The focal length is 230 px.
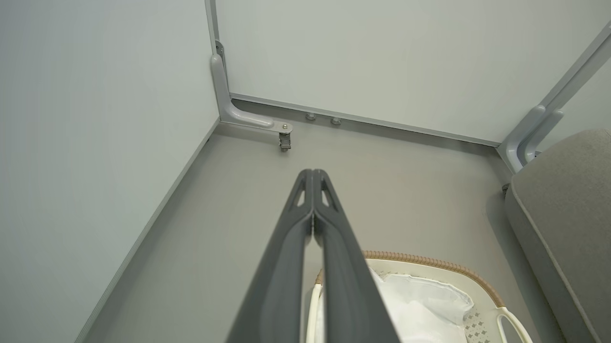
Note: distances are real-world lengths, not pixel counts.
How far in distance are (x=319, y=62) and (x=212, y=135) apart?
0.431 meters

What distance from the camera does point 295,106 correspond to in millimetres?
830

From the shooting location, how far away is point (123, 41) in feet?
1.037

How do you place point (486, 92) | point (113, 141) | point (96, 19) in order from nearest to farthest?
point (96, 19), point (113, 141), point (486, 92)

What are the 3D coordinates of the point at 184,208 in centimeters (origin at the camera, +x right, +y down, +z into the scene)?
(-31.8, 7.3, 59.7)

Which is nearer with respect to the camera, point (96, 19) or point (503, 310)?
point (96, 19)

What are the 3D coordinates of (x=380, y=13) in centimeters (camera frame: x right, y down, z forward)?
(19.1, -43.7, 58.8)

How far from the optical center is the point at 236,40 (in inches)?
27.17

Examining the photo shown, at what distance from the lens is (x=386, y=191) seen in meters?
0.713

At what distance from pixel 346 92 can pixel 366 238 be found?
18.57 inches

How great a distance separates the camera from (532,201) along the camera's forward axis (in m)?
0.533

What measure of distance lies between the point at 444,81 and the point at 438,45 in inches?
4.41

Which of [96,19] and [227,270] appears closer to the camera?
[96,19]

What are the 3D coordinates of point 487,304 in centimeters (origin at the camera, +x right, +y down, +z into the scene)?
(30.6, 21.0, 37.8)

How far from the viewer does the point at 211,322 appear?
43.5cm

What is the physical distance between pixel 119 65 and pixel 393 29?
0.629 metres

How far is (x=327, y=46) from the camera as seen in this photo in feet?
2.192

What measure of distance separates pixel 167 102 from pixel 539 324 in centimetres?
93.5

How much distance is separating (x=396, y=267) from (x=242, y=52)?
731 mm

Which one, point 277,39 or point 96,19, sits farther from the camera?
point 277,39

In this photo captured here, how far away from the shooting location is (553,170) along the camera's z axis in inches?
19.68

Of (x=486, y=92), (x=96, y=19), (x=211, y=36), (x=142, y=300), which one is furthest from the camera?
(x=486, y=92)

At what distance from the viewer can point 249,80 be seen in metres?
0.779
